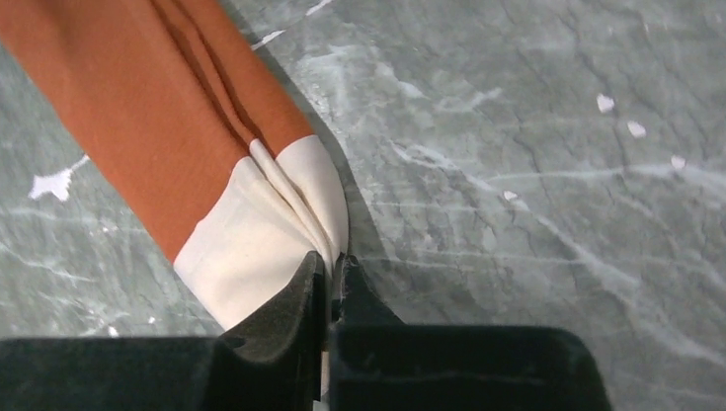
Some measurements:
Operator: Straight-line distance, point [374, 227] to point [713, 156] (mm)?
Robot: 96 millimeters
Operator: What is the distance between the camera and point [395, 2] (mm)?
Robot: 140 millimeters
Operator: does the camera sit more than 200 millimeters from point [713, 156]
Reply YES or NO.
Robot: NO
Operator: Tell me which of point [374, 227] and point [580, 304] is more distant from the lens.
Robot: Point [374, 227]
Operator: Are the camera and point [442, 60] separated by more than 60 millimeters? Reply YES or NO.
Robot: YES
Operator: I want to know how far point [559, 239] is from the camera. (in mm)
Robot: 127 millimeters
